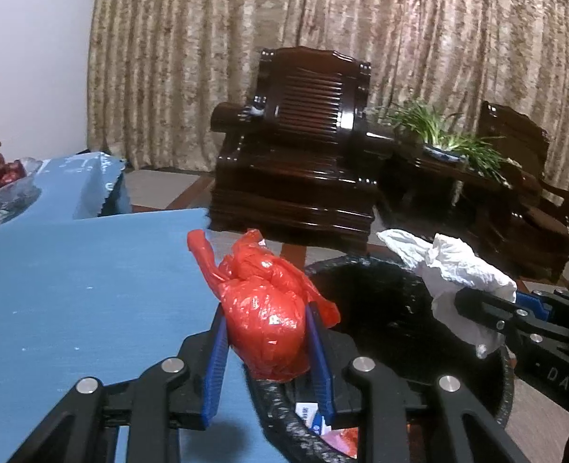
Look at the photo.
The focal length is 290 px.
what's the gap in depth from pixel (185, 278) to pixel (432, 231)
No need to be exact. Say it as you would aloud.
One hundred fourteen centimetres

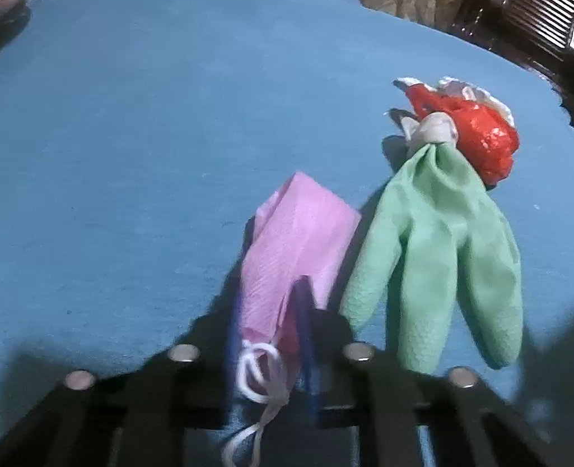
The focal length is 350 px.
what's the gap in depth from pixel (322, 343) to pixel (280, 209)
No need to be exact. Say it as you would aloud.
Five centimetres

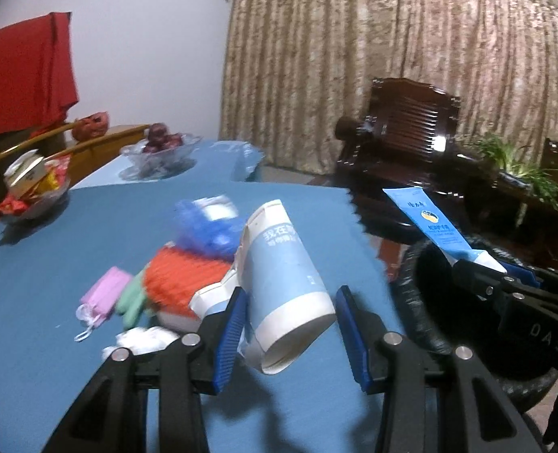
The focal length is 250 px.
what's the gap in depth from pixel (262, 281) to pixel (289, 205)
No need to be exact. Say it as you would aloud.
Thirty-nine centimetres

